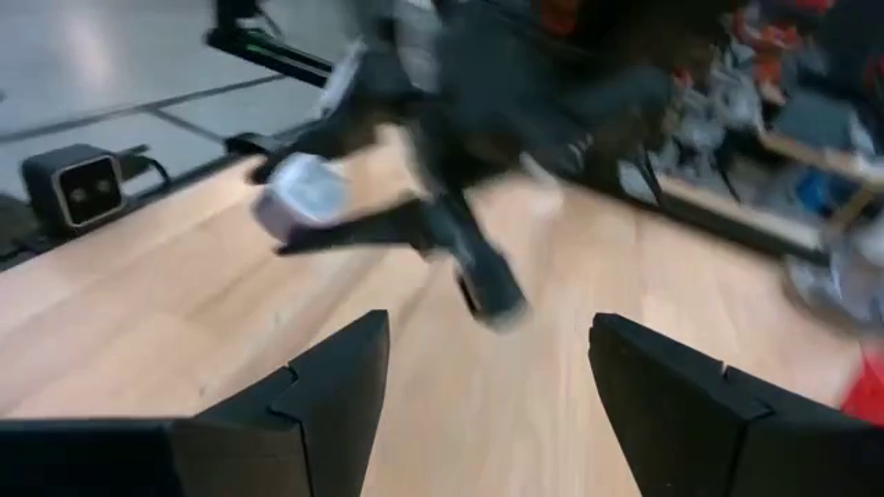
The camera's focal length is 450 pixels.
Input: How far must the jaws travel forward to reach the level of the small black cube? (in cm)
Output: 19.9 cm.
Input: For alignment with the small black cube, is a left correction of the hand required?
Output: Yes.
